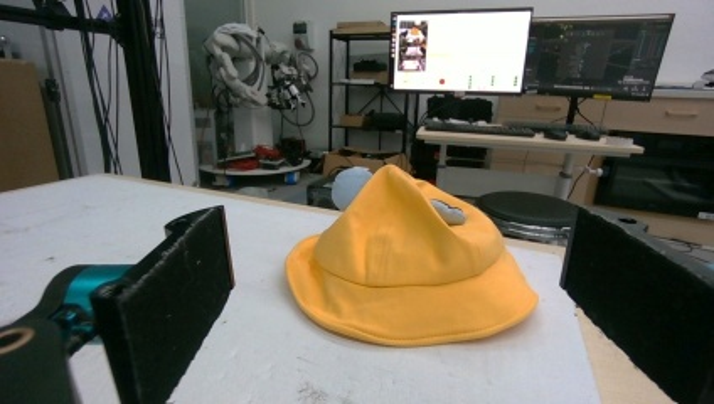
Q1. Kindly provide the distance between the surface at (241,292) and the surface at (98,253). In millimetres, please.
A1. 186

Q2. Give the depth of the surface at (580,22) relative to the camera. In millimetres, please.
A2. 1536

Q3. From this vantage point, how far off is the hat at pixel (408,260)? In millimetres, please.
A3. 287

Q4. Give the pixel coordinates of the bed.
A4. No bed visible

